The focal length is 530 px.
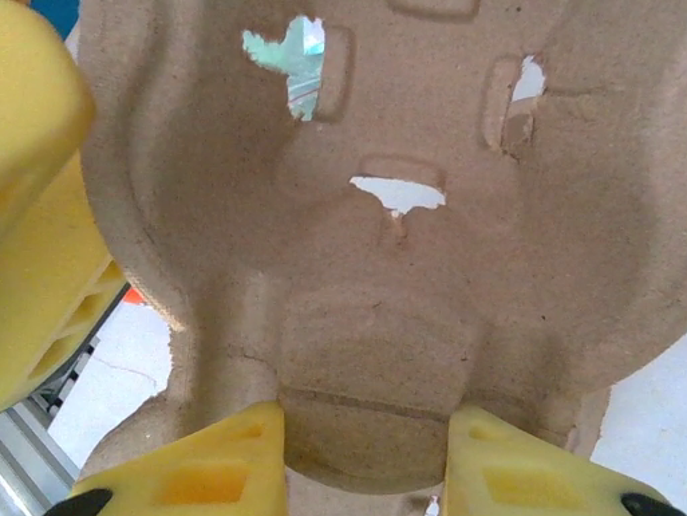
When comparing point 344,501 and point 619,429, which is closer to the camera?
point 344,501

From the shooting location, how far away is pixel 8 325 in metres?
0.10

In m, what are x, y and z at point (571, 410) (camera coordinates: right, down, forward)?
(0.041, 0.027, 0.093)

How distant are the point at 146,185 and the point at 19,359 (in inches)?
1.74

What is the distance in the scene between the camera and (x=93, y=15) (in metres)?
0.07

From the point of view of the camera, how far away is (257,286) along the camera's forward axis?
9.9 cm

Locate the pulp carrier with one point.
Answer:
(389, 193)

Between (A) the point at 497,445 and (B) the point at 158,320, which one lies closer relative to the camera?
(A) the point at 497,445

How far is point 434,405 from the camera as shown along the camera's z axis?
0.302 feet

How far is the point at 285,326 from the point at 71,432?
1.563ft

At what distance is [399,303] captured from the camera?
0.09m

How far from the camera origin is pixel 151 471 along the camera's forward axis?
70 millimetres

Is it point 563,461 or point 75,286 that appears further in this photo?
point 75,286

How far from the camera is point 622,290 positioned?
89 mm

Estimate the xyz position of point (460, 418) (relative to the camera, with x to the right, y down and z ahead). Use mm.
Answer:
(19, 26, 85)

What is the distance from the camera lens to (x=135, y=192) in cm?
8.5

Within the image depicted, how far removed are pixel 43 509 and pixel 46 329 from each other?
475 millimetres

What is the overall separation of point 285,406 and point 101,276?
43mm
